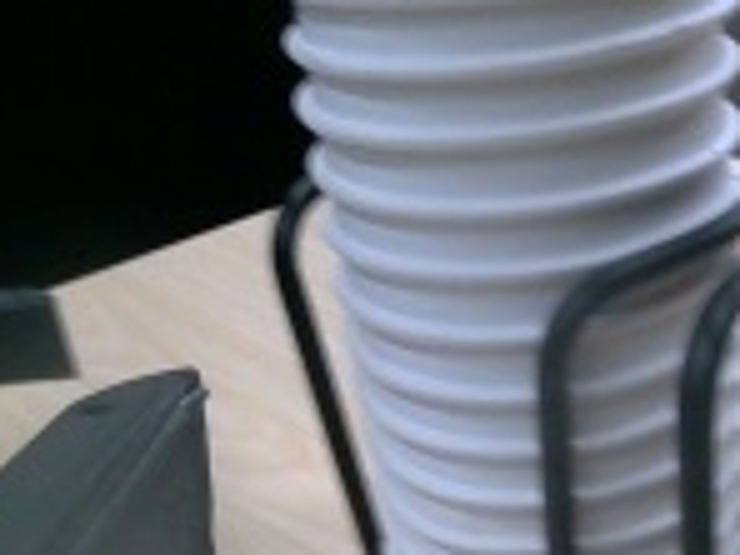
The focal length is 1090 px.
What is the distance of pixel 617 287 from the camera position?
185 millimetres

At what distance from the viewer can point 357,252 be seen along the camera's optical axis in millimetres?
212

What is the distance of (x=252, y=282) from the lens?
21.42 inches

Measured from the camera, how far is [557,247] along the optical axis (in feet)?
0.625

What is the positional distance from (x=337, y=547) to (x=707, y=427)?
0.191 metres

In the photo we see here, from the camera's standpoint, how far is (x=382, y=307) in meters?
0.213

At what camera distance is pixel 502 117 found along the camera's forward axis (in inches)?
7.22

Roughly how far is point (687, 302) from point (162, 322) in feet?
1.146

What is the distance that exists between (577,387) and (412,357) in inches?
1.31

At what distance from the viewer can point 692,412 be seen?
0.166 meters

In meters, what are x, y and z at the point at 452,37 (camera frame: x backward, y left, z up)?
(-0.180, -0.014, 0.039)

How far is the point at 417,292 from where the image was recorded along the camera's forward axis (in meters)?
0.204

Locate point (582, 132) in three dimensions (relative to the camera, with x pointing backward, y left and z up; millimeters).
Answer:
(-182, -36, 24)

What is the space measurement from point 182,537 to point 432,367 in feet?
0.385

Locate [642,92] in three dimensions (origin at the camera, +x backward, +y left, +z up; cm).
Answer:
(-18.4, -4.7, 3.2)

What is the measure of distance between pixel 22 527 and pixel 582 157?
0.131m

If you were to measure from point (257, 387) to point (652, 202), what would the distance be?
0.898ft

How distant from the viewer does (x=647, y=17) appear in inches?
7.10
